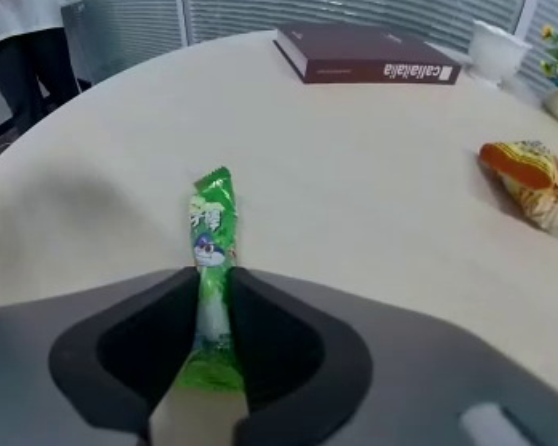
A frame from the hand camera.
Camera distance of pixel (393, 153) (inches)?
7.5
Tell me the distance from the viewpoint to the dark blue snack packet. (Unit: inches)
not in frame
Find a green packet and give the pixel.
(214, 225)
